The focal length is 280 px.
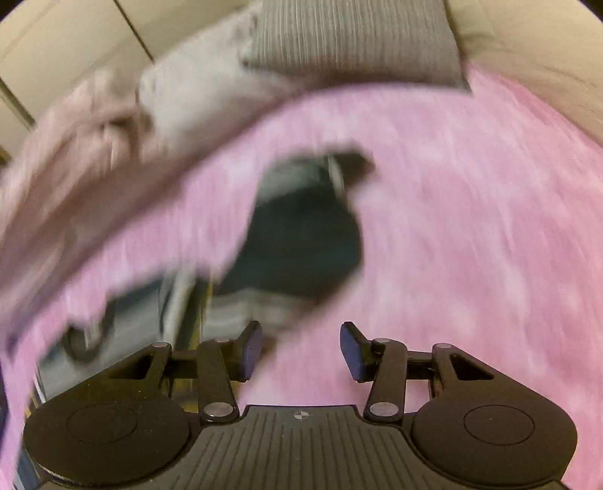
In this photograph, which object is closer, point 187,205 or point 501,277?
point 501,277

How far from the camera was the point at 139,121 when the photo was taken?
387mm

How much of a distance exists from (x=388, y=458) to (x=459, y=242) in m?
0.271

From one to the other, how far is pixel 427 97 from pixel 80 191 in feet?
1.945

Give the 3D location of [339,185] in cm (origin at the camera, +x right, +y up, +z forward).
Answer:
(4.5, 9.5, 33.9)

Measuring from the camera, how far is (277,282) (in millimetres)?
304

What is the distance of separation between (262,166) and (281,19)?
0.882 ft

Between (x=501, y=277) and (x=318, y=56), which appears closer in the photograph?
(x=501, y=277)

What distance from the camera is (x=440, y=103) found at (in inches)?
14.23

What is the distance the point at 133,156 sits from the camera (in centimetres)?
37.7

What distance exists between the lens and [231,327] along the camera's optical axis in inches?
11.60

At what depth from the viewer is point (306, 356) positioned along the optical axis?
0.854 ft

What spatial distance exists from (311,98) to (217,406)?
1.645ft

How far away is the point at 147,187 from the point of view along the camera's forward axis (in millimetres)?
426

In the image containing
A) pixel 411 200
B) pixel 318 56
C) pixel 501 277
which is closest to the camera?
pixel 501 277

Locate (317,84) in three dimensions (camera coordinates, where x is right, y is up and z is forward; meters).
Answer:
(0.027, 0.327, 0.446)

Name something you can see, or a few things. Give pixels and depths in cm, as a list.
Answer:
- grey ribbed pillow (351, 38): 34.4 cm
- shirt (302, 241): 31.9 cm

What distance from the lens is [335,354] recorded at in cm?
25.3
